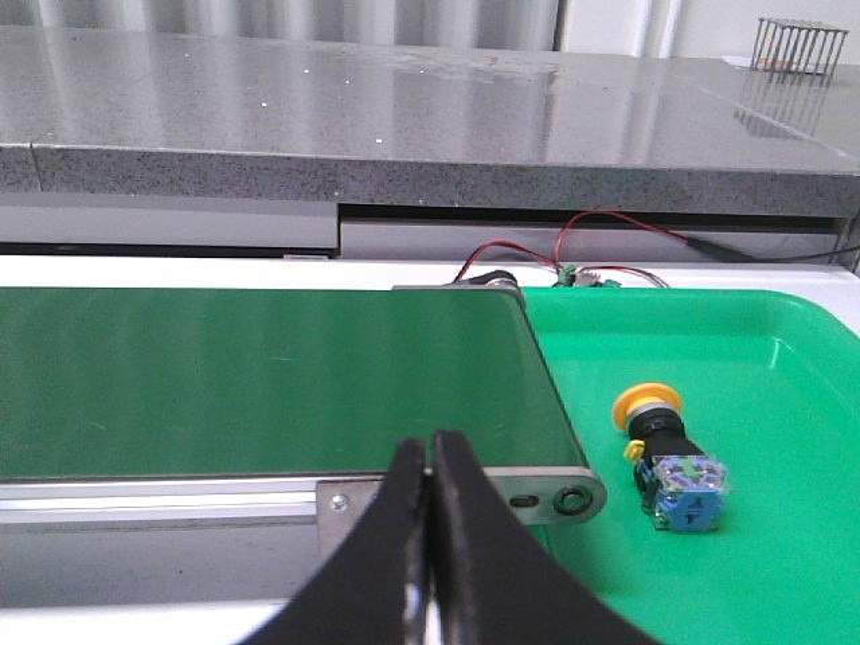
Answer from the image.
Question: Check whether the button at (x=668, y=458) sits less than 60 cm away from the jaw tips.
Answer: yes

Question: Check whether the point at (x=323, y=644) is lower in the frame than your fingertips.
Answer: Yes.

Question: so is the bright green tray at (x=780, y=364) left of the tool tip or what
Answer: no

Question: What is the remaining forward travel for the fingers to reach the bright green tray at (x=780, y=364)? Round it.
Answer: 32 cm.

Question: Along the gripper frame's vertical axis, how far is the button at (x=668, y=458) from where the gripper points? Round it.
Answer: Down 11 cm.

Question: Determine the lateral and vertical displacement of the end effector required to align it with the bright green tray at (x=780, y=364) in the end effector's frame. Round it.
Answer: Right 24 cm; down 13 cm.

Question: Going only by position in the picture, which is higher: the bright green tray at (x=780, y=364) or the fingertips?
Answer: The bright green tray at (x=780, y=364).

